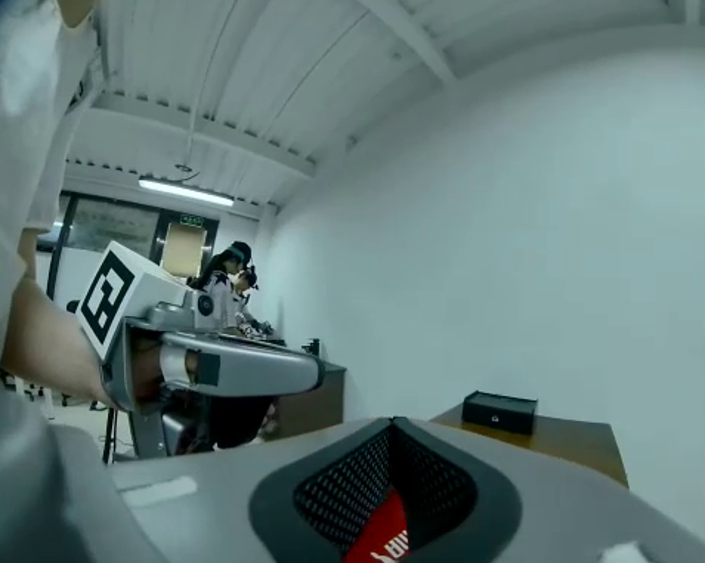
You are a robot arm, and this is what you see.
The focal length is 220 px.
1. Guess how far the brown table at (580, 445) is from the lens. Round it. Tell me briefly.
Maybe 12in.
2. Which of the black box at (498, 413) and the surface at (370, 350) is at the greater distance from the camera? Tell me briefly.
The surface at (370, 350) is farther.
3. The surface at (274, 305) is how far from the camera? Round it. Tell me briefly.
Approximately 114in.
4. Check if the surface at (429, 147) is closer to camera than the surface at (590, 248). Return a boolean.
false
5. Need depth of the surface at (603, 347) from the camera. Round it. Tell me briefly.
Close to 17in.
6. What is the distance between the camera and the surface at (484, 135)? Round it. Tell me briefly.
It's roughly 38in from the lens.
7. Please report the distance between the lens and the surface at (322, 161). Round it. Tell me briefly.
Maybe 101in.
